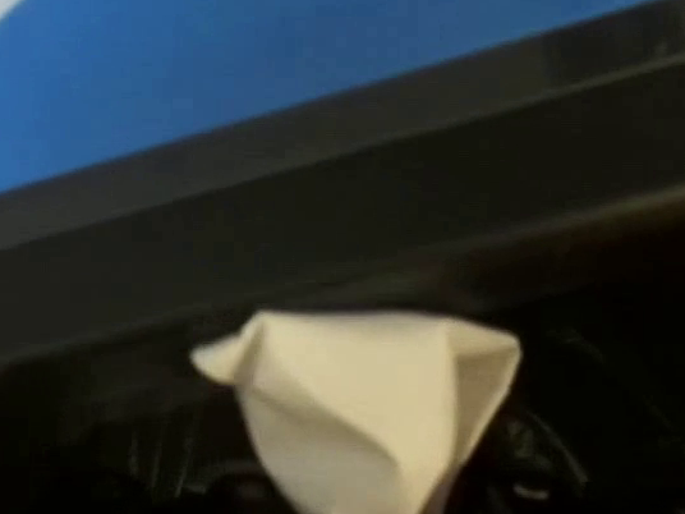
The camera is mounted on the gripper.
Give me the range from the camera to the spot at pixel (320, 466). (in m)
0.116 m, roughly.

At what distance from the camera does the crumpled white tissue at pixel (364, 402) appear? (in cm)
Maybe 11.1 cm.

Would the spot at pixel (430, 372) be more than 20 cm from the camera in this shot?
No

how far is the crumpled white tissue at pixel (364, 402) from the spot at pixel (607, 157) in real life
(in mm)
It comes to 37 mm.

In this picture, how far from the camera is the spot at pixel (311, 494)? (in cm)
It's 11.6 cm away.

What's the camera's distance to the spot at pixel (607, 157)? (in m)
The depth is 0.103 m.

